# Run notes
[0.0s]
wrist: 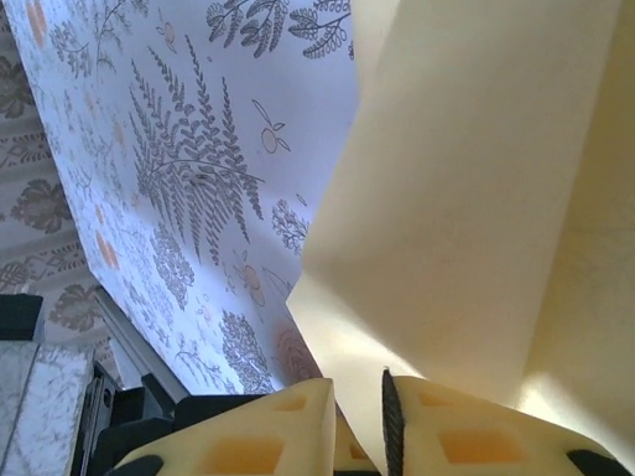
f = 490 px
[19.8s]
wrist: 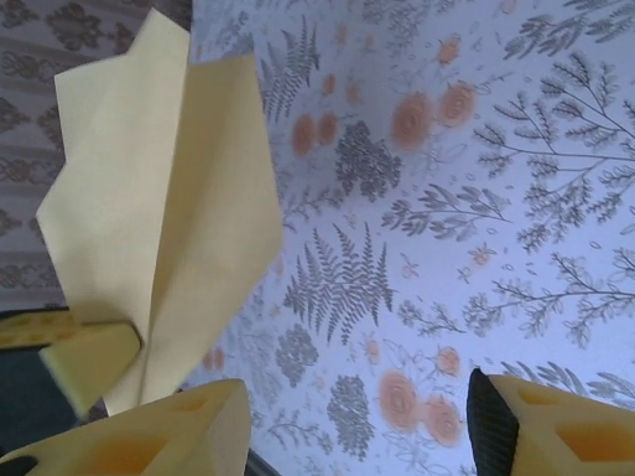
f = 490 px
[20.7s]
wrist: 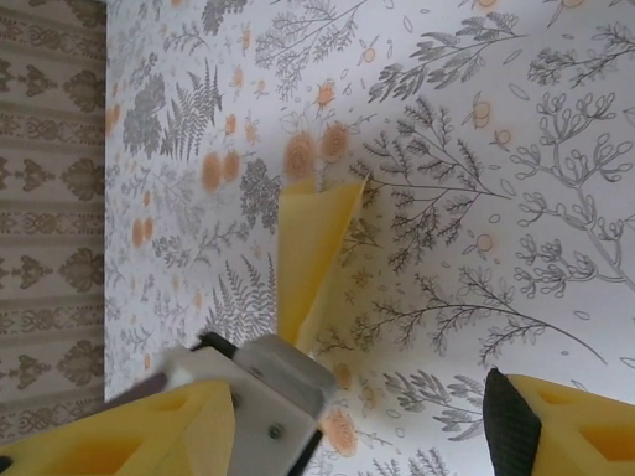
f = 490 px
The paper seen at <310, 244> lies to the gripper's left.
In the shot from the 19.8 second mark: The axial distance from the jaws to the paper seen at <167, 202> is 122 millimeters.
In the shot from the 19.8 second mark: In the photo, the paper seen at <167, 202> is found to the left of the gripper.
